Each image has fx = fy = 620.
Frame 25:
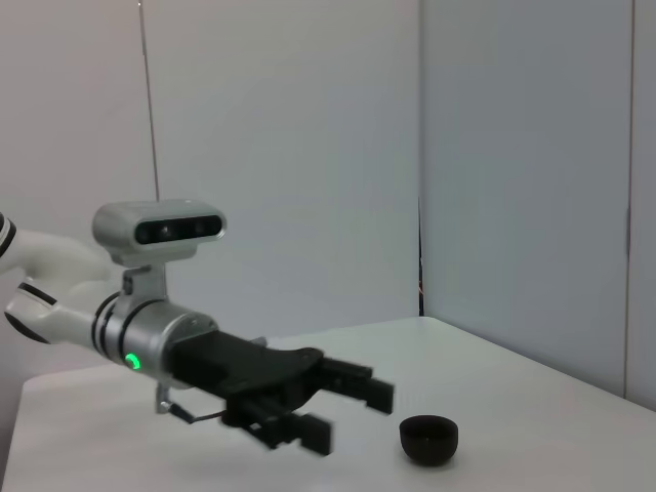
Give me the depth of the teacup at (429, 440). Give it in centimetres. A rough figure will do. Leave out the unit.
51
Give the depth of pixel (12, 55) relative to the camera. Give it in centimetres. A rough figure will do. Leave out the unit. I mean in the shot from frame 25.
72
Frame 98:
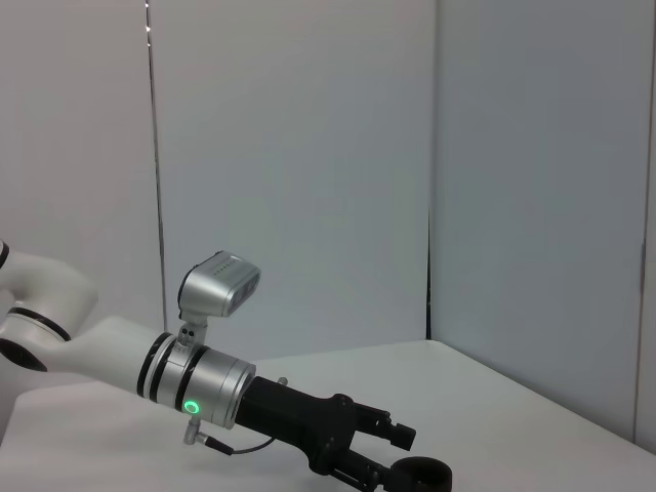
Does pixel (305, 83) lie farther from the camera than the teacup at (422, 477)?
yes
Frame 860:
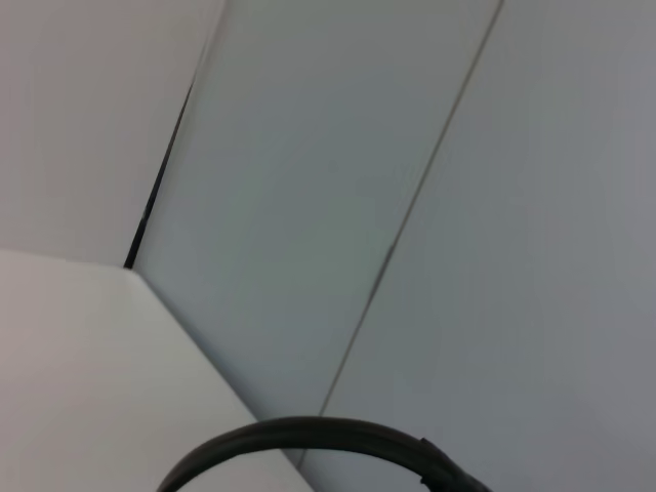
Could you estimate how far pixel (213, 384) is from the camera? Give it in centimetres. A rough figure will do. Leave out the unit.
59
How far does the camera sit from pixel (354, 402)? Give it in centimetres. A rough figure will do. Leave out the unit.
49
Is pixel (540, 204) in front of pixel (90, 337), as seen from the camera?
yes
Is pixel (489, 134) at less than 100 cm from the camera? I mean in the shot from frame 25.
yes
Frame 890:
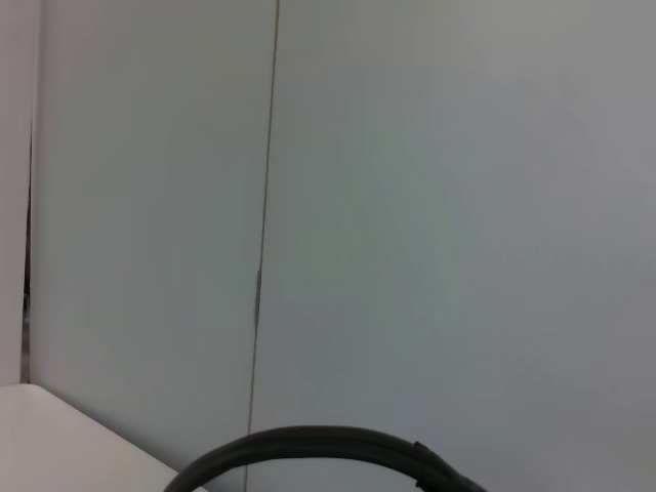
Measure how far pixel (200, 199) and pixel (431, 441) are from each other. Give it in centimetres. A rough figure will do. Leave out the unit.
29
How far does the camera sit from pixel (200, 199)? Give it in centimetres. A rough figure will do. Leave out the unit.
55
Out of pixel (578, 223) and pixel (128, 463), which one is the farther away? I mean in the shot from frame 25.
pixel (578, 223)
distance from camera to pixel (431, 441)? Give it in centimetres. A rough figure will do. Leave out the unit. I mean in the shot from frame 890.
41
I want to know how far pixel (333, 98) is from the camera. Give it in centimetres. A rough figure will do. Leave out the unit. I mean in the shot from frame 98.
87
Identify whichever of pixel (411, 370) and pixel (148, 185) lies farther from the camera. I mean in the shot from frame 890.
pixel (148, 185)
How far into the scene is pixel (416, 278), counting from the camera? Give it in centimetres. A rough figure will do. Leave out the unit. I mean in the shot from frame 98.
97
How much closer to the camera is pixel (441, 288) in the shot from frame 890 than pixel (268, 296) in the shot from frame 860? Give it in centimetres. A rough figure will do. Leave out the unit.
19
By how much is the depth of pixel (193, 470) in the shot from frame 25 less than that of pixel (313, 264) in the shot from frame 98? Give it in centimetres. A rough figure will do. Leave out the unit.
36
